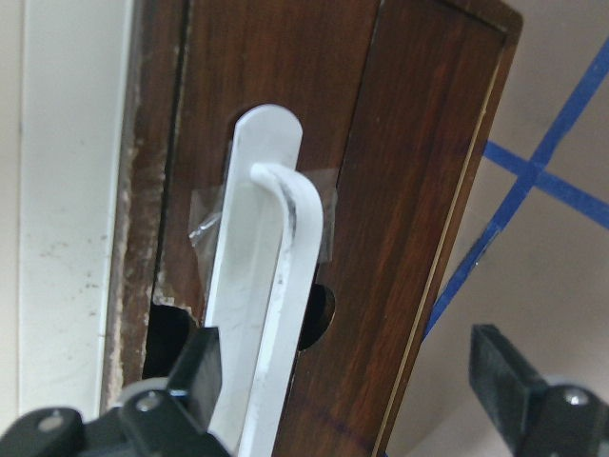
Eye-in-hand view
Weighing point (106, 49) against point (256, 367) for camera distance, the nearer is point (106, 49).
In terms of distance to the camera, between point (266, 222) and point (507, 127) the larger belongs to point (507, 127).
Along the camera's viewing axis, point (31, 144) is 0.126 meters out.
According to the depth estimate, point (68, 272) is 0.147 meters from the camera.
